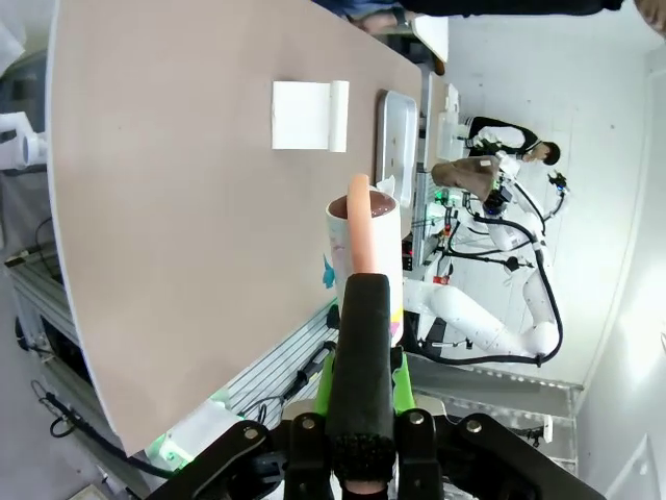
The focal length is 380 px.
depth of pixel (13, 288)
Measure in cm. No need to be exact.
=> 77cm or so.
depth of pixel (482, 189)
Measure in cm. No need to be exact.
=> 105cm or so.
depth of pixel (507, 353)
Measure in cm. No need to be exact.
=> 107cm or so.
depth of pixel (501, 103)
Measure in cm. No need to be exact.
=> 327cm or so.
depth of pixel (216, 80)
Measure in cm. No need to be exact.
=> 42cm or so.
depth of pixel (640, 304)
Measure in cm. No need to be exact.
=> 270cm or so.
